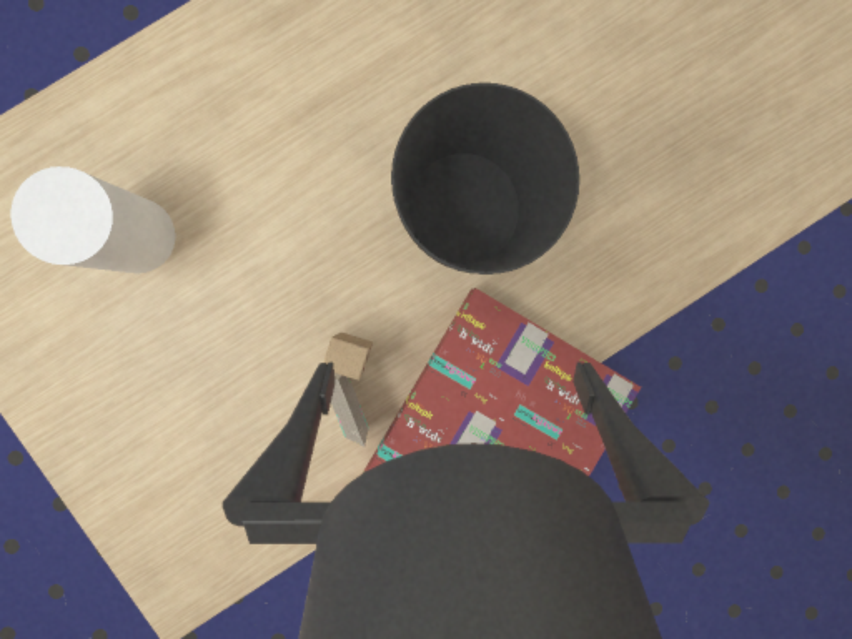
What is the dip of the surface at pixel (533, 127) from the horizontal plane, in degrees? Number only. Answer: 84
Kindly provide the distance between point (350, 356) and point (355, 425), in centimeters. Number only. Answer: 4.5
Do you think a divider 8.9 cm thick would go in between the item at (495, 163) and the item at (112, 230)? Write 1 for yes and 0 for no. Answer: 1
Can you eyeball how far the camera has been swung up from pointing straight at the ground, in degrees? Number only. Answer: 4
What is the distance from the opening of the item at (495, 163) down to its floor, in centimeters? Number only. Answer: 8.8
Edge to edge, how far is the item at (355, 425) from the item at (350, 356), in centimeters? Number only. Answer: 0.4
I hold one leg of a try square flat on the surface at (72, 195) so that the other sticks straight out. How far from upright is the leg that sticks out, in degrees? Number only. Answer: 0
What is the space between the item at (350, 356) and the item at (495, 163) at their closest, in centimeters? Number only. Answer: 6.7
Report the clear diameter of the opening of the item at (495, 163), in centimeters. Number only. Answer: 10.1
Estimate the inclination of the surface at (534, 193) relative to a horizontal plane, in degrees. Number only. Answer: 82
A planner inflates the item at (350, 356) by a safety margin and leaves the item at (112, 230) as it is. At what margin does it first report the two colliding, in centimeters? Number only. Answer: 13.0
